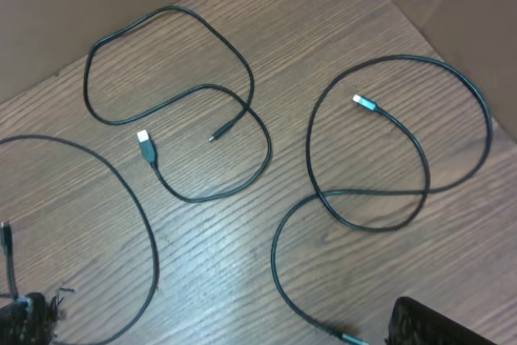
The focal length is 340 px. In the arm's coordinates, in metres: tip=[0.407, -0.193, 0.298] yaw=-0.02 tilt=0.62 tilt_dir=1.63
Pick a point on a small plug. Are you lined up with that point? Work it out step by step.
Small plug: at (148, 151)
Going straight down, the gripper lands at: (241, 268)
Error right in the picture: about -0.116 m
Error up in the picture: about 0.140 m
Picture right, in the arm's axes = (cos(yaw), sin(yaw)) = (cos(-0.02), sin(-0.02)) = (1.000, -0.020)
Picture up, in the arm's axes = (-sin(yaw), cos(yaw)) = (0.020, 1.000)
Move = error right * picture right + error up * picture up = -0.116 * (1.000, -0.020) + 0.140 * (0.020, 1.000) = (-0.113, 0.142) m
Target = tip + move = (0.407, -0.193) + (-0.113, 0.142) = (0.294, -0.051) m
Distance to move = sqrt((-0.113)^2 + 0.142^2) = 0.181 m
Lined up (within 0.02 m)? 0.181 >= 0.02, so no
